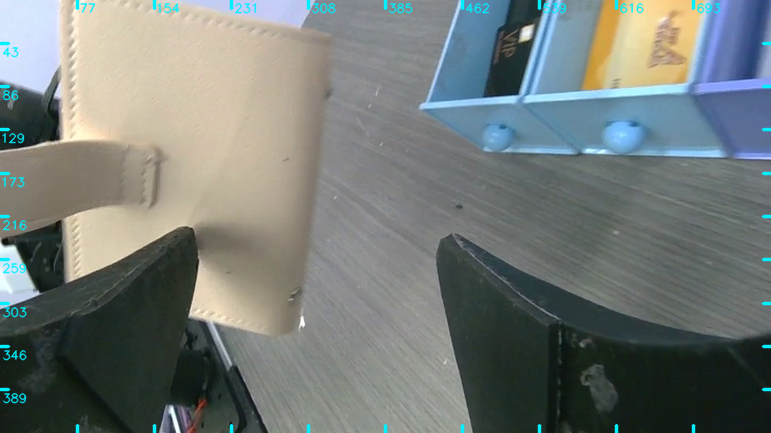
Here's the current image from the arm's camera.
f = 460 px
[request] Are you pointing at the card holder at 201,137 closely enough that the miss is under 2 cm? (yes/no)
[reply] no
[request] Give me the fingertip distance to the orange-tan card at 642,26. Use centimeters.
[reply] approximately 24.2 cm
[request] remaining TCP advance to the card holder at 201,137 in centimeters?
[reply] approximately 2.5 cm
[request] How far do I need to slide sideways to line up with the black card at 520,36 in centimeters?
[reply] 14.1 cm right
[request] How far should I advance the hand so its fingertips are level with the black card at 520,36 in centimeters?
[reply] approximately 20.9 cm
